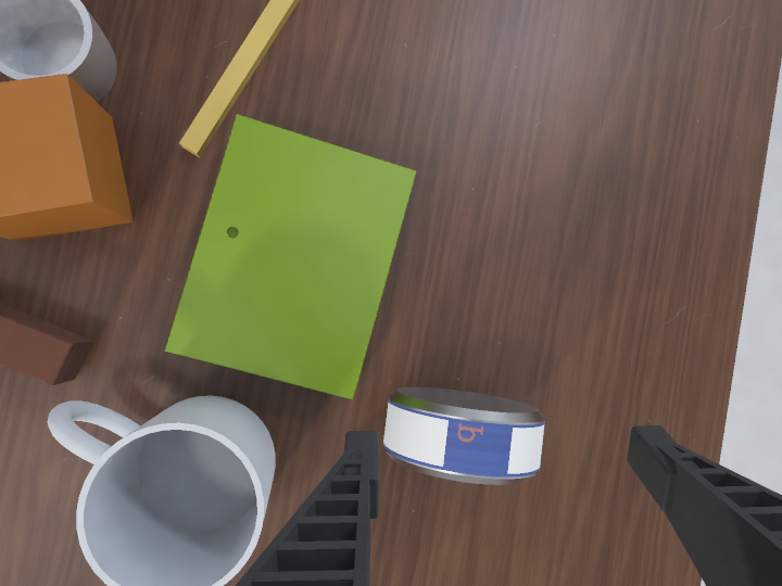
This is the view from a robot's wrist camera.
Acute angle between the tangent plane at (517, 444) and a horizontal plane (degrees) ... 23°
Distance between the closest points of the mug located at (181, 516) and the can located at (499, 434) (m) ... 0.06 meters
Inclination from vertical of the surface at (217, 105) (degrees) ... 89°
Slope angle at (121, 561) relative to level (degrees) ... 90°
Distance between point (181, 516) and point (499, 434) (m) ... 0.19 meters
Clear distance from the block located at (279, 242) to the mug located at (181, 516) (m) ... 0.02 meters
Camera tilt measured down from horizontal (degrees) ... 82°
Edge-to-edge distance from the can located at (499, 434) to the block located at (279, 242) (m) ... 0.02 meters
